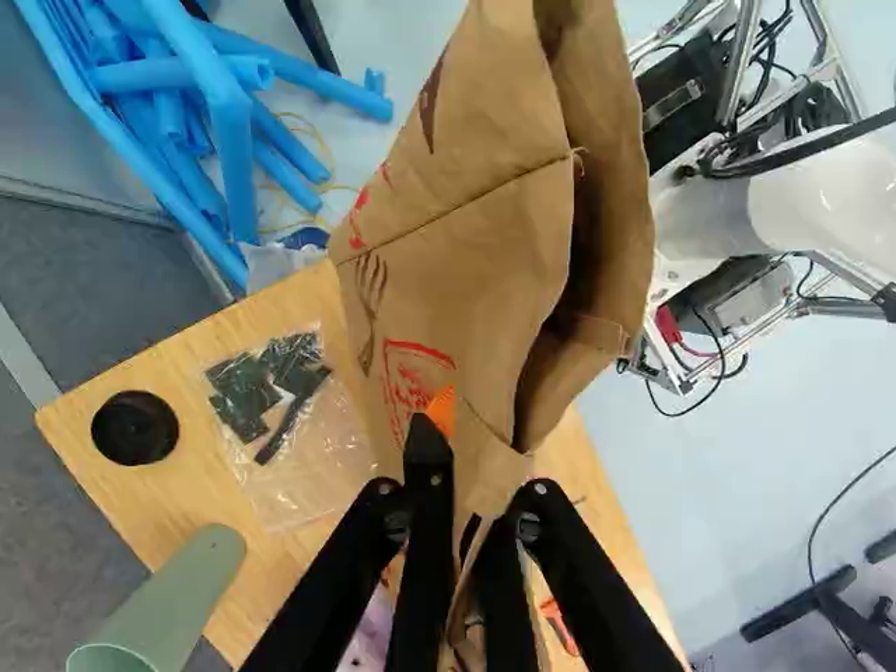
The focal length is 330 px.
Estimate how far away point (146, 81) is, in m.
0.712
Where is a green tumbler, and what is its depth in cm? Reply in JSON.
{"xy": [174, 602], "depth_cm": 31.5}
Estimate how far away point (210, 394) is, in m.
0.394
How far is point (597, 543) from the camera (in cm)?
10.4
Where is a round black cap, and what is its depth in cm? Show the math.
Pixel: (136, 427)
Edge pixels: (135, 391), (135, 465)
Apparent size = 465 − 391 = 74 px
Physical size ≈ 8.7 cm
Depth = focal length × physical size / apparent size = 330 × 8.7 / 74 = 38.8 cm
